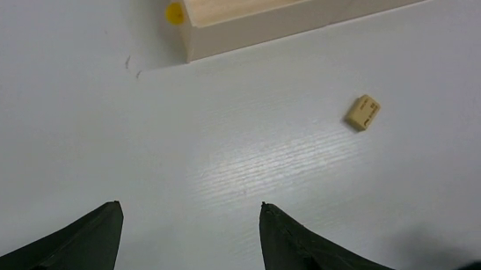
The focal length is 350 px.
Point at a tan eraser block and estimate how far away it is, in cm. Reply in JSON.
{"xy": [360, 116], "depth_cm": 35.9}
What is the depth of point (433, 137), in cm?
37.7
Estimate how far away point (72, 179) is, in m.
0.328
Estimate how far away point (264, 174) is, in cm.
35.0
